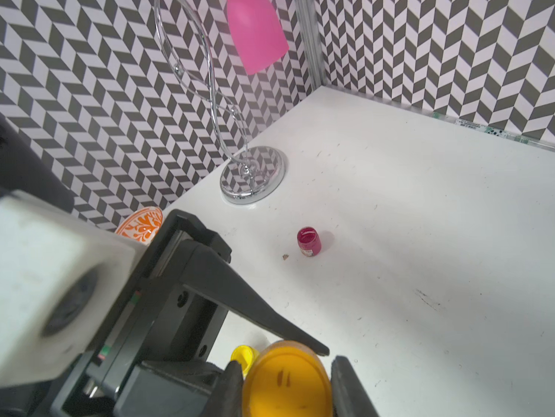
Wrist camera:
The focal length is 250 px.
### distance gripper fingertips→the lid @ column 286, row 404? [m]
0.009

